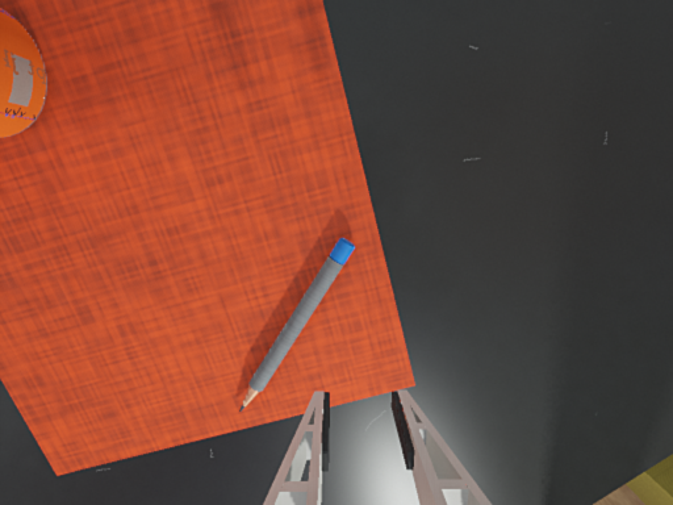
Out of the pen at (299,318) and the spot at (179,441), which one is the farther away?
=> spot at (179,441)
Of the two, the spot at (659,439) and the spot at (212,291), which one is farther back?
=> spot at (659,439)
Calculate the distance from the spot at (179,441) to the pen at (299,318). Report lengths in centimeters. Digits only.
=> 13.0
